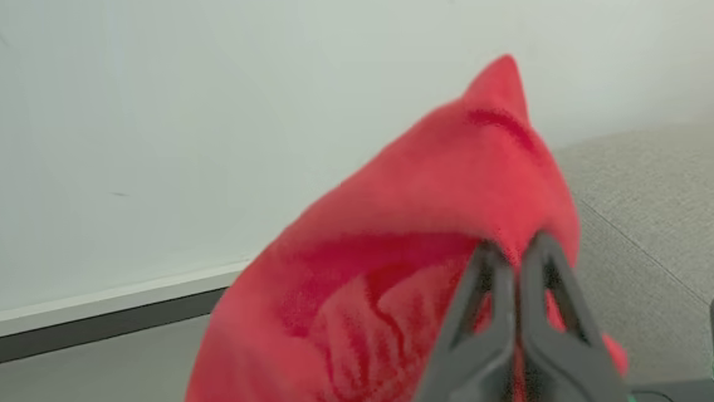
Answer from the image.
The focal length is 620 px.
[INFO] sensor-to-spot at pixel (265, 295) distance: 12.5 centimetres
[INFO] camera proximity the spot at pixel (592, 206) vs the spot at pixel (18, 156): the spot at pixel (592, 206)
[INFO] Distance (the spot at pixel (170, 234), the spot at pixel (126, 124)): 14.4 centimetres
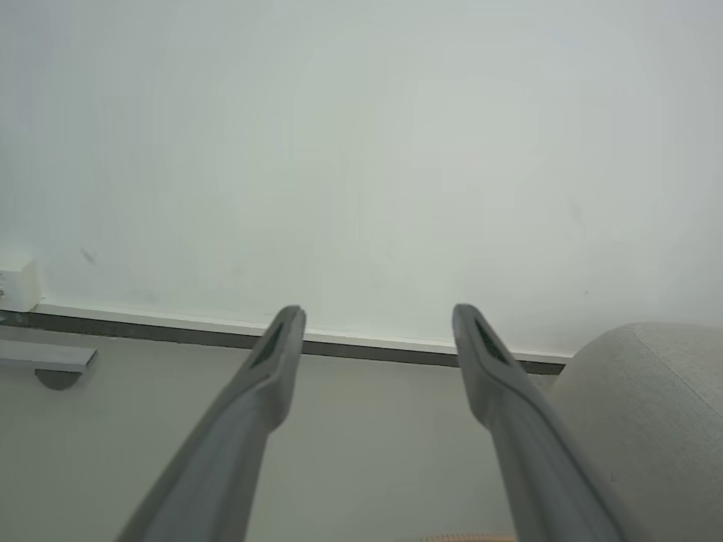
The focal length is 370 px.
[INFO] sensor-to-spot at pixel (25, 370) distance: 62.0 centimetres
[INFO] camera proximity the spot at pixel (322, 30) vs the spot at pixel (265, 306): the spot at pixel (322, 30)
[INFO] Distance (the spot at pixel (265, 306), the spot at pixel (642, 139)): 76.8 centimetres
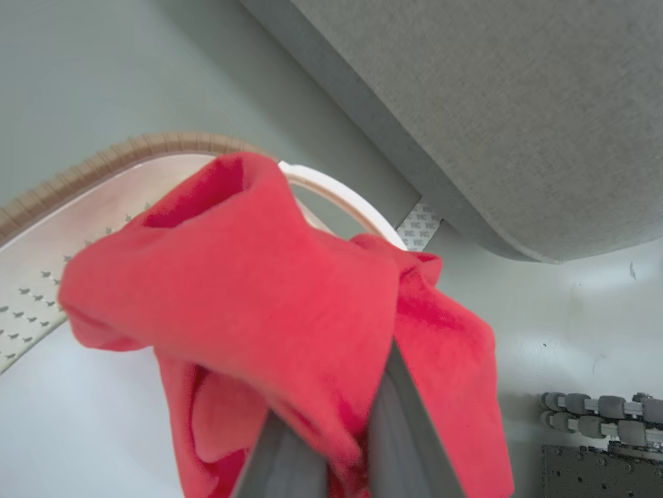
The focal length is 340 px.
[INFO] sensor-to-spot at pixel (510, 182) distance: 26.8 centimetres
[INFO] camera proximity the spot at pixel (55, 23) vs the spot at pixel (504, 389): the spot at pixel (55, 23)
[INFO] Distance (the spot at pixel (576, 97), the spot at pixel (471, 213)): 13.4 centimetres
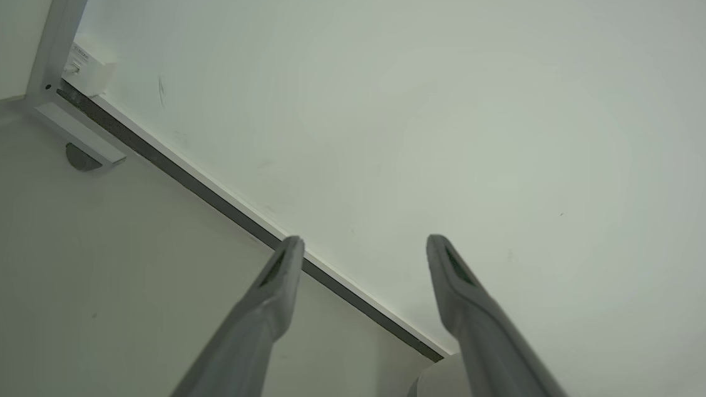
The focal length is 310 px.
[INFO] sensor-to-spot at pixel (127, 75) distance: 64.5 centimetres
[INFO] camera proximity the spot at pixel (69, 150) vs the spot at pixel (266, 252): the spot at pixel (69, 150)
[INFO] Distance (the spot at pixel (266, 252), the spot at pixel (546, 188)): 69.7 centimetres
